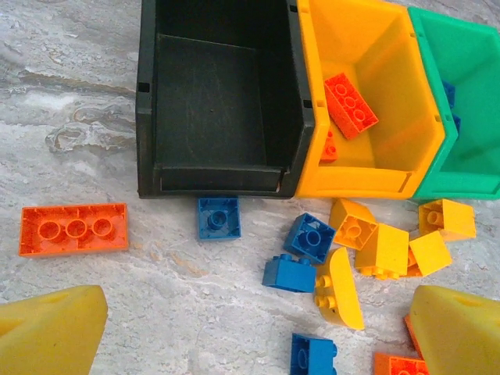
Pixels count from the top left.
If the picture were rotated 90 degrees to the left, would the small blue brick at pixel (313, 351) sit above or below the small red-orange plastic brick at pixel (55, 230)? Answer in JSON. -> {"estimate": "above"}
Would a person facing the camera see the small blue brick at pixel (313, 351) to the right of the small red-orange plastic brick at pixel (55, 230)? Answer in JSON. -> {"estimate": "no"}
Starting a slow downward pan at the top of the picture, which would a viewer see before the other: the blue lego at pixel (309, 238) or the small blue brick at pixel (313, 351)? Answer in JSON. -> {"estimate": "the blue lego"}
